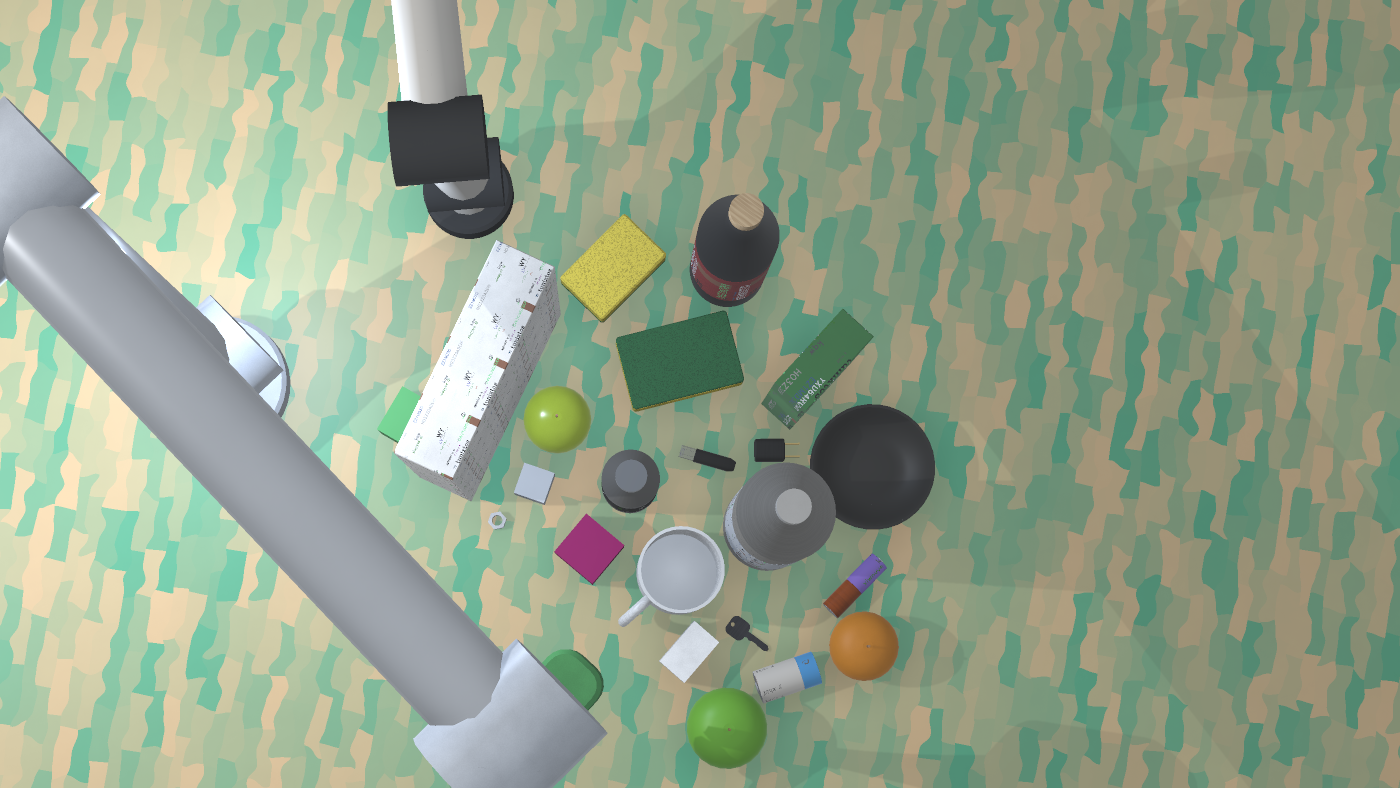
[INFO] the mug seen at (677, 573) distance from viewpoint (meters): 2.15
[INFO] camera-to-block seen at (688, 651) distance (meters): 2.11
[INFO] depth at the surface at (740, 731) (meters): 2.07
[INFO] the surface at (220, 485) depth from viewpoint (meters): 1.62
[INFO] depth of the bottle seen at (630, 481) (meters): 2.04
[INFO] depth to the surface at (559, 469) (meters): 2.16
